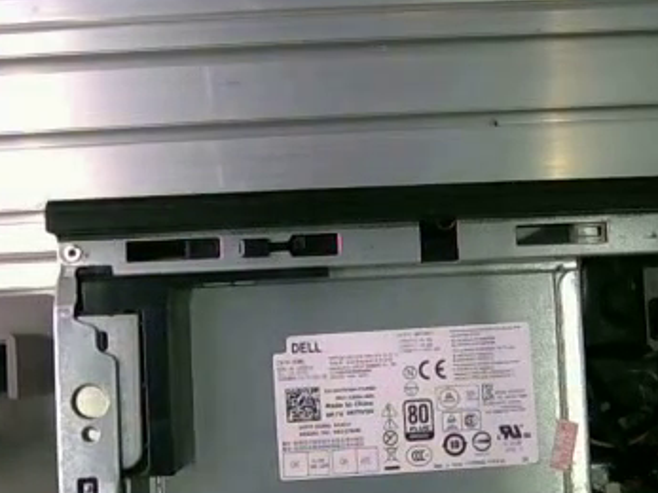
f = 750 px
Which is at a greater distance from the camera, pixel (355,146) or pixel (255,474)? Pixel (355,146), by depth.
Which is at a greater distance from the camera, pixel (514,25) or pixel (442,404)? Pixel (514,25), by depth.
Which is at a greater distance from the camera, pixel (76,213) or pixel (247,167)? Pixel (247,167), by depth.
What's the camera's distance to pixel (423,387)? The camera is 220 mm from pixel (423,387).
Distance from pixel (247,167) to pixel (423,387)? Looks like 200 mm.
